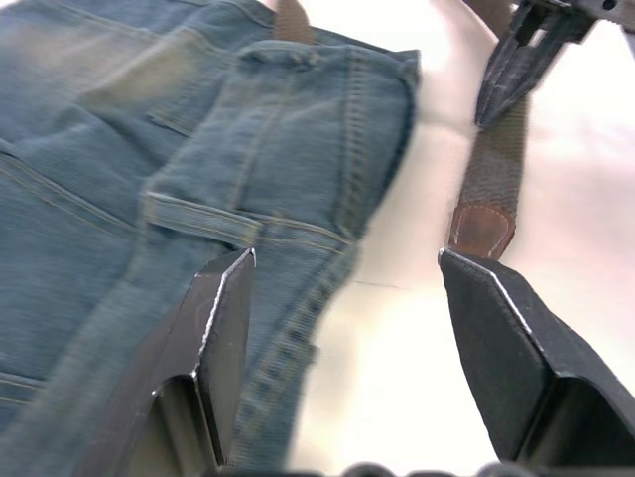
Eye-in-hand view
Camera-to-point (198, 79) range in inches? Leave out the unit.
=> 11.0
depth of point (304, 164)
[inches] Leave out the unit.
=> 7.9
Please compute the straight-line distance between point (53, 108) and point (551, 247). [inches] Leave out the unit.
=> 12.3
